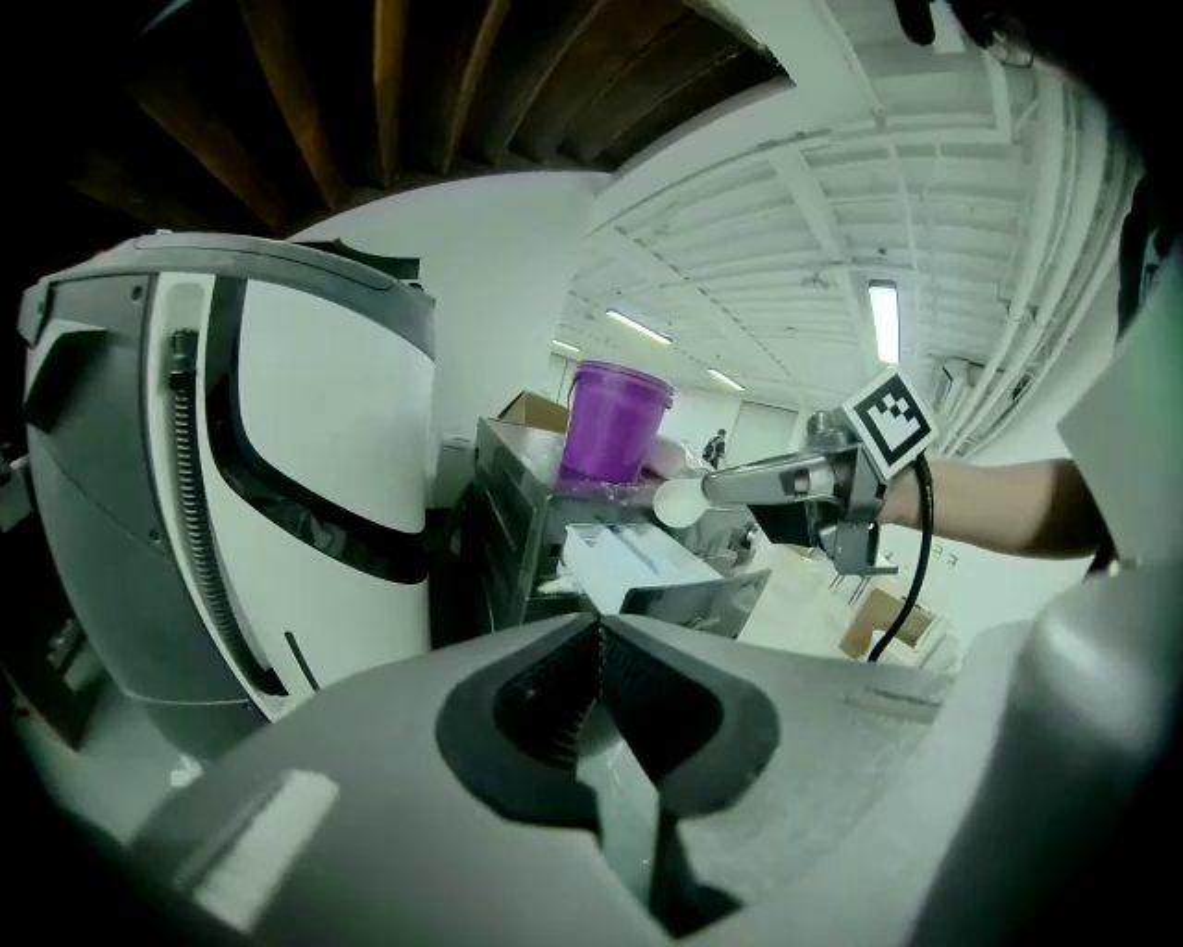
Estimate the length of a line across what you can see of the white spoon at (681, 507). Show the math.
Actual size ~ 4.8 cm
Edge pixels: (671, 479), (688, 526)
Apparent size = sqrt((688 - 671)**2 + (526 - 479)**2) = 50 px
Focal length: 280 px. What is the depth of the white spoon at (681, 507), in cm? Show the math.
Distance from the camera = focal length * actual size / apparent size = 280 * 4.8 / 50 = 26.9 cm
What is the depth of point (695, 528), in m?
0.425
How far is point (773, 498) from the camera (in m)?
0.200
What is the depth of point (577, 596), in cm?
34.2
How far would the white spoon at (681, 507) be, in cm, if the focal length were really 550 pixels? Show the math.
Distance from the camera = focal length * actual size / apparent size = 550 * 4.8 / 50 = 52.8 cm
